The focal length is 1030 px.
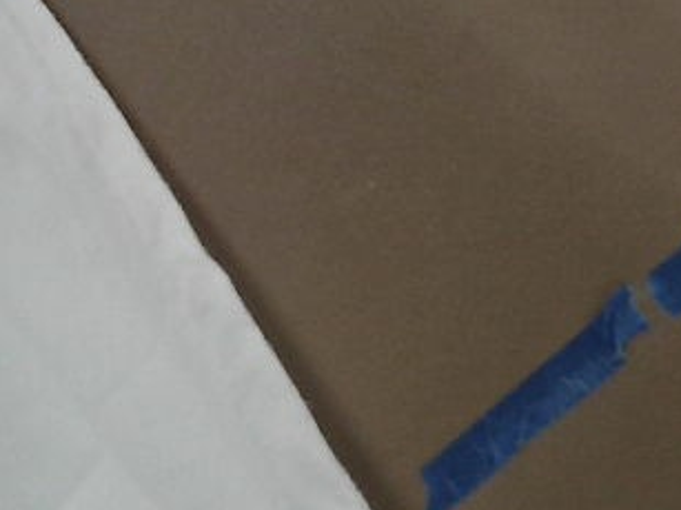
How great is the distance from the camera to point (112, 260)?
216mm

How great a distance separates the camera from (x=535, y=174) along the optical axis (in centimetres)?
21.3

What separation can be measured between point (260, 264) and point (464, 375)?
0.048 meters

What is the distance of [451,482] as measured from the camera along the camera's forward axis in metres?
0.214

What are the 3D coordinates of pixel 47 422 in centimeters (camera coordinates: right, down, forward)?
(-6.3, 3.6, 22.1)

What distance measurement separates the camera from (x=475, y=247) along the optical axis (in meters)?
0.214

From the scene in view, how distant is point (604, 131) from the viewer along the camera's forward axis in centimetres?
21.1

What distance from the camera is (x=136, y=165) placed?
0.216 meters

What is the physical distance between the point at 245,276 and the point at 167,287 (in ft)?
0.060

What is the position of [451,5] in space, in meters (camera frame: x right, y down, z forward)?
(0.024, -0.053, 0.216)

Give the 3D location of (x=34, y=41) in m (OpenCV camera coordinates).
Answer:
(-0.068, -0.048, 0.222)

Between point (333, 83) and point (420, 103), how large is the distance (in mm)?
19

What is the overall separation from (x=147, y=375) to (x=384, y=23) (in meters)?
0.090

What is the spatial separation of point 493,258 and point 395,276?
20mm

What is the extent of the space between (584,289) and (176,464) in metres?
0.089

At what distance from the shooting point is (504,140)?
214 mm

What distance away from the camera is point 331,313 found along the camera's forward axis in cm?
21.9

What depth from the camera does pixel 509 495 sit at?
21.3 centimetres
